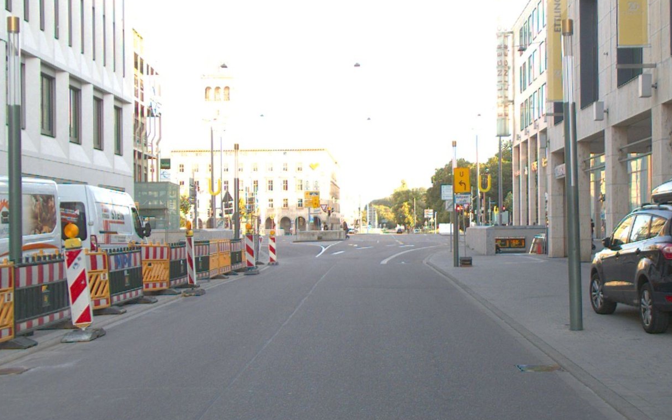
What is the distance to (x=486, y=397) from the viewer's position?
8211 millimetres

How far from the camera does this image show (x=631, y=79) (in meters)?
26.4

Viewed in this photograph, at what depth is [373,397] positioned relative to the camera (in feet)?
27.0

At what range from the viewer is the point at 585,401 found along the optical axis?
8.07 m

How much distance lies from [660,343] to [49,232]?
1161 cm

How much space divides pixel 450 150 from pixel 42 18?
1462 centimetres

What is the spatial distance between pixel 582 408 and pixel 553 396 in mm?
474

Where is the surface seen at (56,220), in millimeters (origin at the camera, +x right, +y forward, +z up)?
(-5515, 17846, -193)

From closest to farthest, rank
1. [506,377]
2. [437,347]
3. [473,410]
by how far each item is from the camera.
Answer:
[473,410] < [506,377] < [437,347]

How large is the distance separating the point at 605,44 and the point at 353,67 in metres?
22.7

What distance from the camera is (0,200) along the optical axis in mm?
15478

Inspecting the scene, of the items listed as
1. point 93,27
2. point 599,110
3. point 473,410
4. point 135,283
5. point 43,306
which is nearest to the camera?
point 473,410

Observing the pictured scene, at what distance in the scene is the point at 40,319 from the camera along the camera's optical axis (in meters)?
12.6

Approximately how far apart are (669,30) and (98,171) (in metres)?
21.3

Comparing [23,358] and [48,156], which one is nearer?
[23,358]

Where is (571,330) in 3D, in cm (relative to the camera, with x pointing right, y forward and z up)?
(348, 1293, -169)

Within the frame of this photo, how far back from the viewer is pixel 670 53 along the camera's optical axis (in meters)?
21.7

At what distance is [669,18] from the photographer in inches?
857

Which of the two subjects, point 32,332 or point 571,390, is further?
point 32,332

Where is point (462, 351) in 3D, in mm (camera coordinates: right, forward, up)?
(1626, 11335, -1728)

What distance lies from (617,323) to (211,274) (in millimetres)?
13748

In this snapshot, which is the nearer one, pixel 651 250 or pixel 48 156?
pixel 651 250

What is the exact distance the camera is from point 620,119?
2632cm
